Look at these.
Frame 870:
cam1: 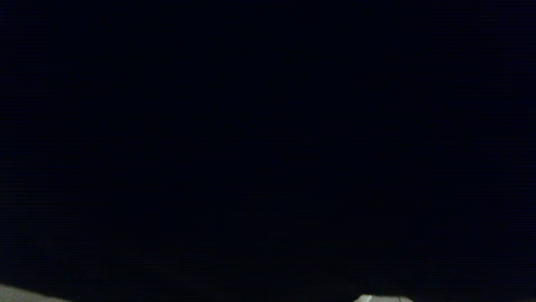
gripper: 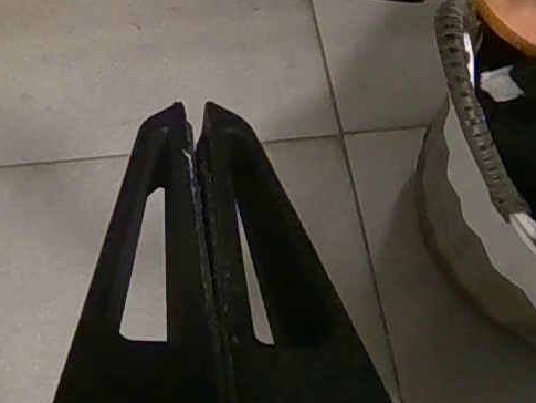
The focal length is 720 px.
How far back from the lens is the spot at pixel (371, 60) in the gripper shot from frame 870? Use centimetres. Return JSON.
{"result_cm": 83.8}
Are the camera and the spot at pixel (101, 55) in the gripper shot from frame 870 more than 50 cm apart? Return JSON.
{"result": true}
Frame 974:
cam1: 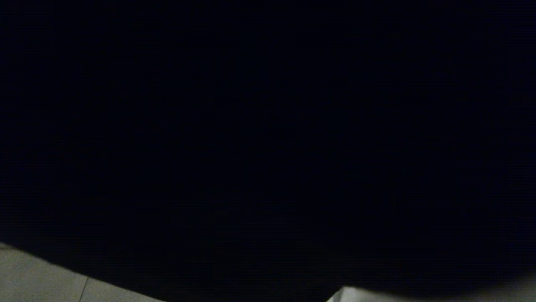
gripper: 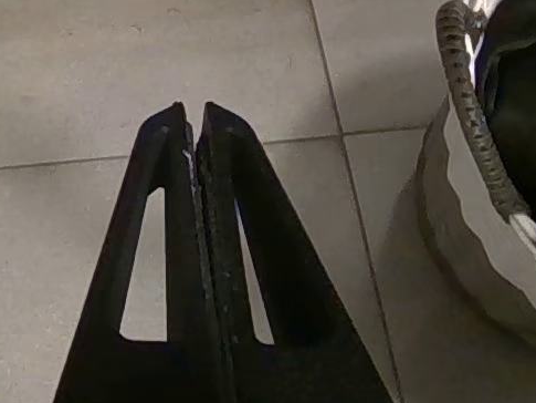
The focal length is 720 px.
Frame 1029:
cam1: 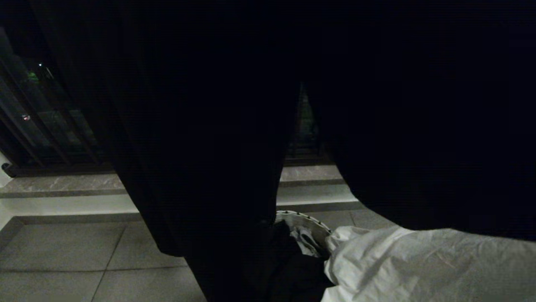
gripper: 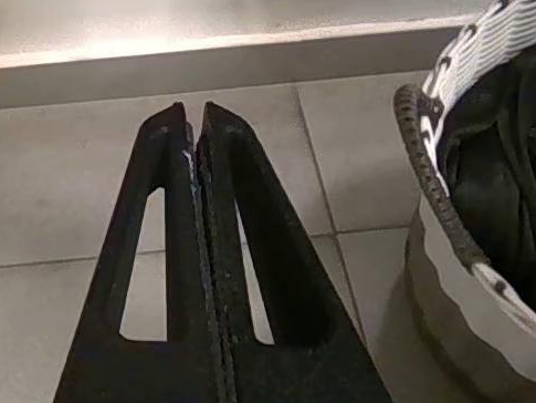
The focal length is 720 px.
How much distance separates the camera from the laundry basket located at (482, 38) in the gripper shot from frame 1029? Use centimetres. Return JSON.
{"result_cm": 59.9}
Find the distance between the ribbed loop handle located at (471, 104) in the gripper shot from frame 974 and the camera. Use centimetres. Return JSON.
{"result_cm": 38.7}
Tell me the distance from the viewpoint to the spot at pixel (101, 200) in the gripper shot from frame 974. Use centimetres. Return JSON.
{"result_cm": 72.8}
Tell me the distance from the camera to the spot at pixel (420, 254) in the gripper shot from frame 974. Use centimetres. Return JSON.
{"result_cm": 75.5}
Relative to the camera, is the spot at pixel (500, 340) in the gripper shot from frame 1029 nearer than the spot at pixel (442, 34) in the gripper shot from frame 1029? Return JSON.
{"result": true}
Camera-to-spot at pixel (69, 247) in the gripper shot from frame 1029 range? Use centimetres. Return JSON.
{"result_cm": 81.2}
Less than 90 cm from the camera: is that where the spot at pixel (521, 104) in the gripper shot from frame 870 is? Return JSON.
{"result": true}
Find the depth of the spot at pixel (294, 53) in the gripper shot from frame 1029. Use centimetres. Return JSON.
{"result_cm": 93.9}
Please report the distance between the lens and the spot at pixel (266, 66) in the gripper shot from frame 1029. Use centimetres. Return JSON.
{"result_cm": 95.2}
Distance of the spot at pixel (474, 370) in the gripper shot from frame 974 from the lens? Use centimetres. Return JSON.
{"result_cm": 71.8}
